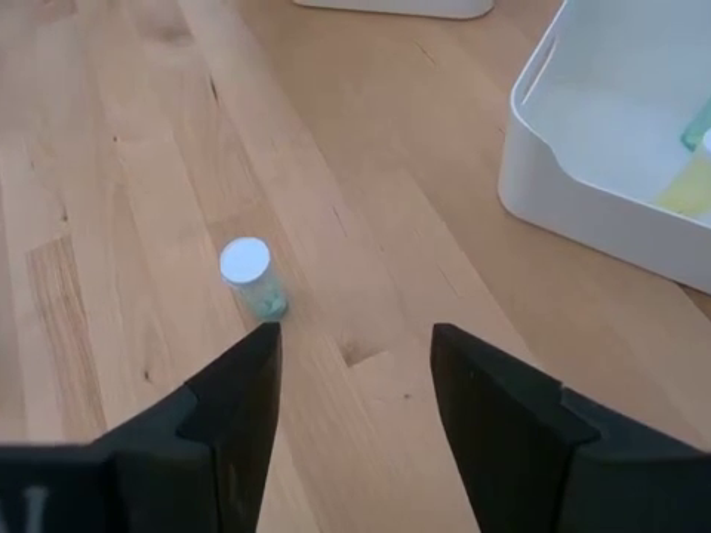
To center on the pale green bottle at <248, 277>, the arm must translate left.
The pale green bottle at <248, 277> is at a depth of 23.9 cm.
